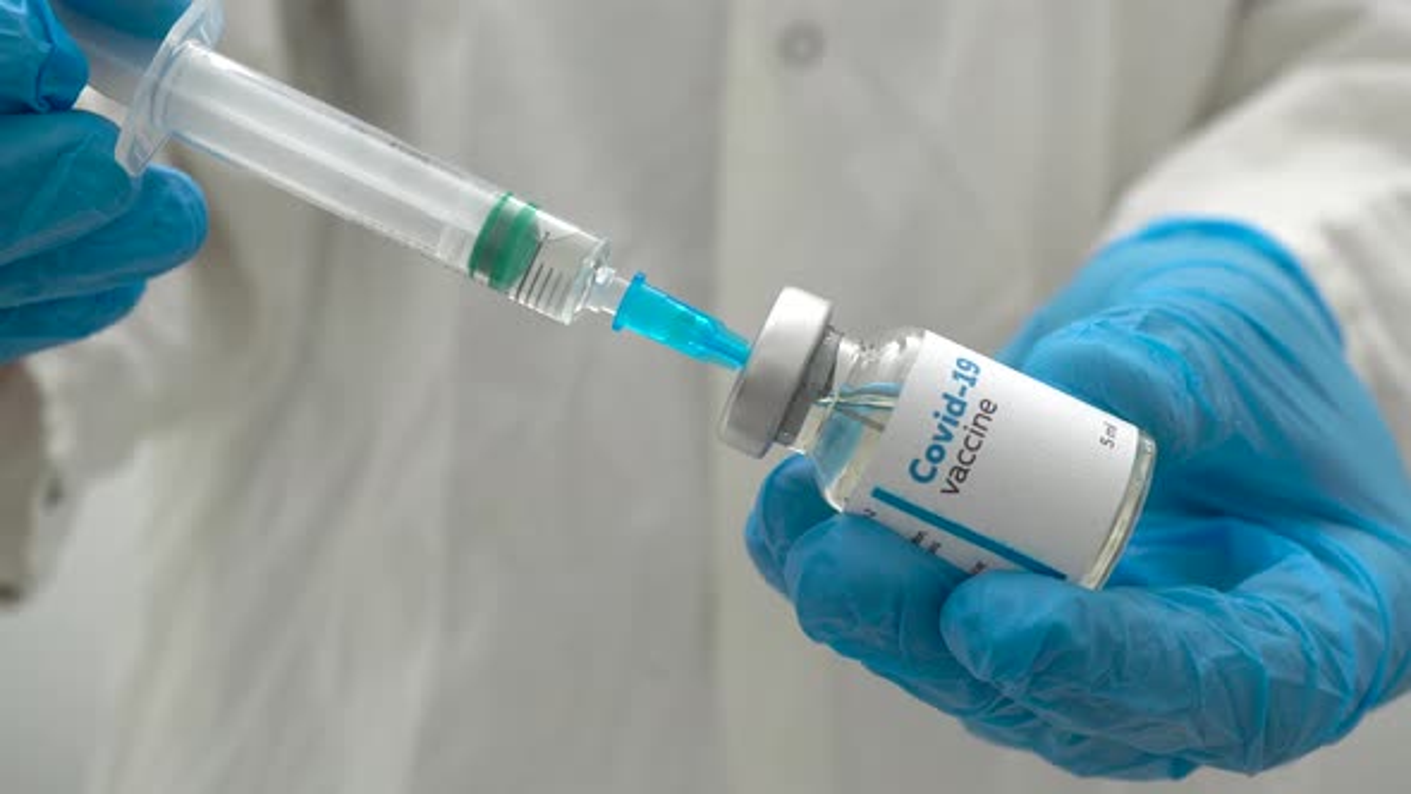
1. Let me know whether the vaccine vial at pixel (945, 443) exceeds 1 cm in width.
yes
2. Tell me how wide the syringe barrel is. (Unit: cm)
1.2 cm
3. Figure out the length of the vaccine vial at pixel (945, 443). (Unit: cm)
4.8 cm
